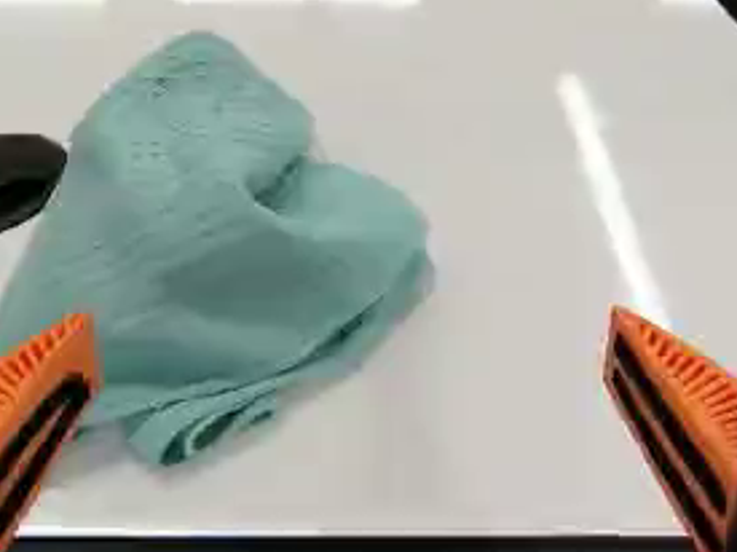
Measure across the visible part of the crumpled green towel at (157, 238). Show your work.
True size ≈ 13.2 cm
Endpoints: (68, 162), (323, 379)
Size in pixels = sqrt((323 - 68)^2 + (379 - 162)^2) = 335 px
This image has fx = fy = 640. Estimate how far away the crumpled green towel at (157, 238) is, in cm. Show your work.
Distance = focal length * true size / size in pixels = 640 * 13.2 / 335 = 25.2 cm
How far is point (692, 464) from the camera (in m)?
0.13
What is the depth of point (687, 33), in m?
0.48
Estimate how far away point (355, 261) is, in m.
0.26
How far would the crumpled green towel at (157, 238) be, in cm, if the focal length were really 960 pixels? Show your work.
Distance = focal length * true size / size in pixels = 960 * 13.2 / 335 = 37.8 cm
